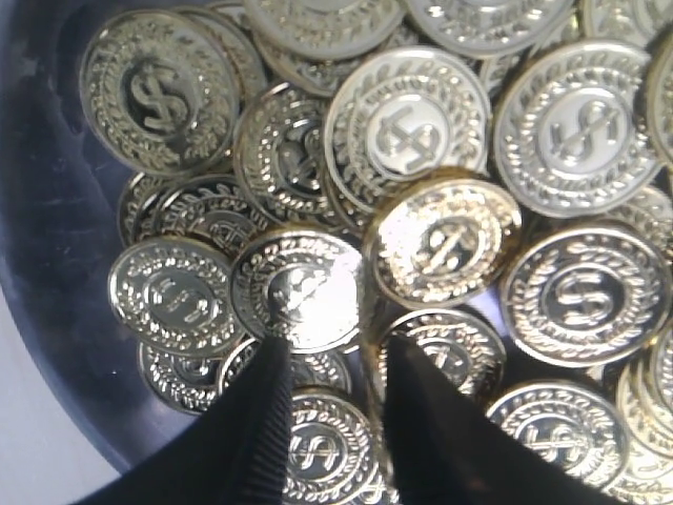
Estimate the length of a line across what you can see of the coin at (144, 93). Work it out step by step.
Real size ≈ 3.4 cm
Edge pixels: (80, 93), (237, 93)
Apparent size = 237 - 80 = 157 px
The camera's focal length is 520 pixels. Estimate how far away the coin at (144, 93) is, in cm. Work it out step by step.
Depth = focal length × real size / apparent size = 520 × 3.4 / 157 = 11.3 cm
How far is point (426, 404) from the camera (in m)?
0.09
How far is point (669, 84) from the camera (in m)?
0.10
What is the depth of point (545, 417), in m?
0.12
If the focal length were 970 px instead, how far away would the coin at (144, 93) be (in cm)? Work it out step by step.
Depth = focal length × real size / apparent size = 970 × 3.4 / 157 = 21.0 cm
